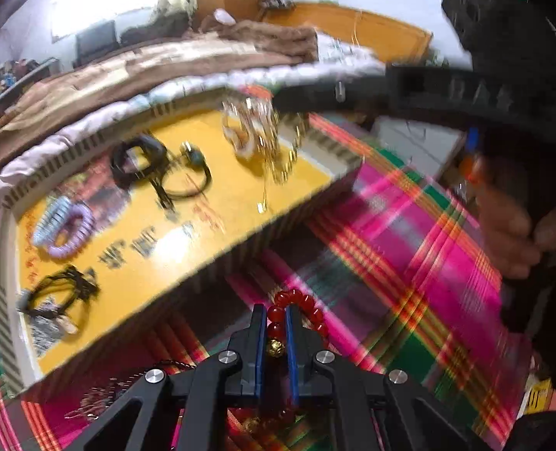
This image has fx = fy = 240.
Is the point at (256, 215) more than 0.07 metres from where the picture was taken? -> yes
Quick sanity check: the point at (110, 136) more than 0.15 metres out from the camera? -> yes
What's the distance to the point at (122, 76) from the camera position? Tell me briefly. -> The point at (122, 76) sits about 0.581 metres away.
What's the z-distance of the point at (345, 389) from the camera? Tell me briefly. -> That's 0.057 metres.
Ranking the point at (251, 181) and the point at (330, 163) by distance from the camera, which comes out farther? Tell me briefly. -> The point at (330, 163) lies farther out.
Checking: how far is the point at (161, 195) from my camera right now? Tell me briefly. -> The depth is 0.171 metres.
